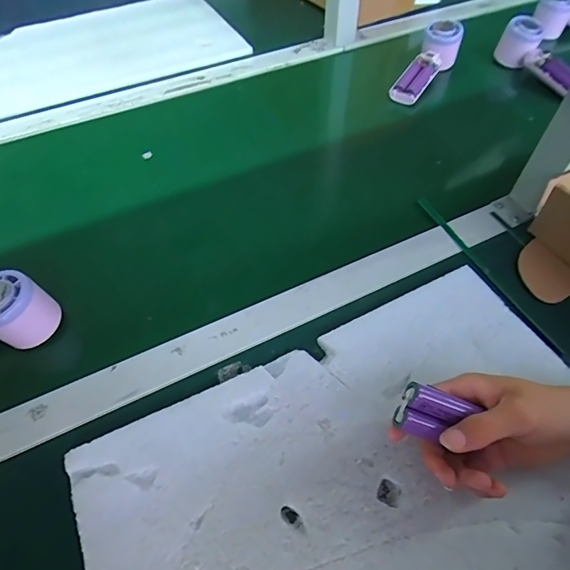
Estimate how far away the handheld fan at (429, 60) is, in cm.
64.6
